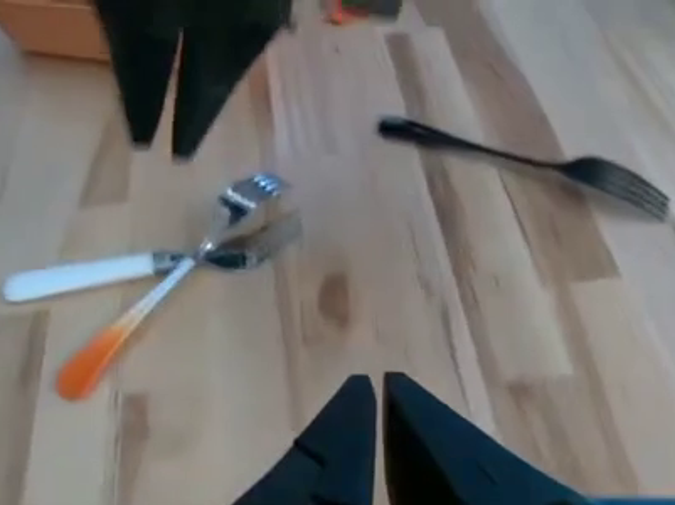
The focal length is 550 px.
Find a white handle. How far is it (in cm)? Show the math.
Position in the image: (36, 285)
Edges: (1, 291), (152, 261)
Size in the image = sqrt((152 - 1)^2 + (291 - 261)^2) = 154 px
True size ≈ 8.6 cm
Distance = focal length * true size / size in the image = 550 * 8.6 / 154 = 30.7 cm
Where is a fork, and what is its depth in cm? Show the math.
Position in the image: (596, 174)
Edges: (391, 117), (667, 200)
Size in the image = sqrt((667 - 391)^2 + (200 - 117)^2) = 288 px
True size ≈ 17.1 cm
Distance = focal length * true size / size in the image = 550 * 17.1 / 288 = 32.7 cm
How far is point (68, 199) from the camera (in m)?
0.341
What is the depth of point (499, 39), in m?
0.394
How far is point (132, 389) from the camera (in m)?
0.274
